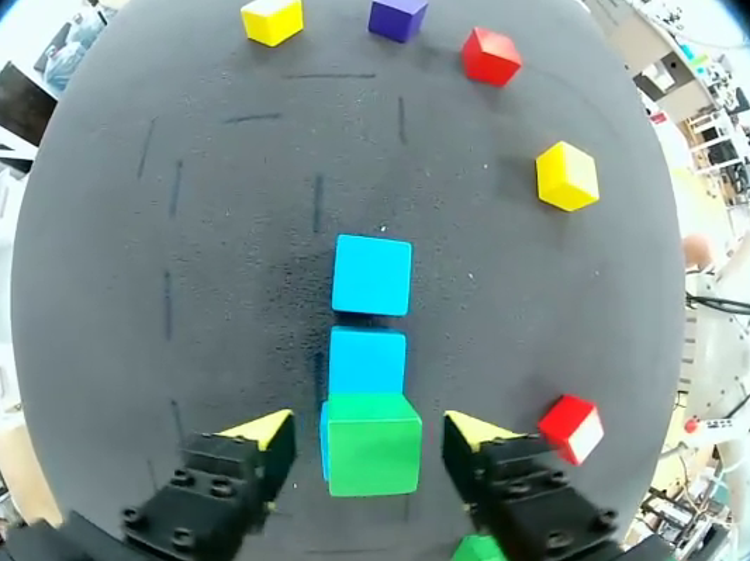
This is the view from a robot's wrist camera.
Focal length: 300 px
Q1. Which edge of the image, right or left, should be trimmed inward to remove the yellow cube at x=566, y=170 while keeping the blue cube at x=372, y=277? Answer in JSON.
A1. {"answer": "right"}

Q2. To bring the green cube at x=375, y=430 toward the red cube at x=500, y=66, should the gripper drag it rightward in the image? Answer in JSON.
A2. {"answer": "yes"}

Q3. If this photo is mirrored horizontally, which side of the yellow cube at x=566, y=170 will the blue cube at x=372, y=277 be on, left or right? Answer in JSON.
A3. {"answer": "right"}

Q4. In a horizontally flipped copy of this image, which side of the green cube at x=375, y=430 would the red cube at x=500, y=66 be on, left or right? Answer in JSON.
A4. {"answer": "left"}

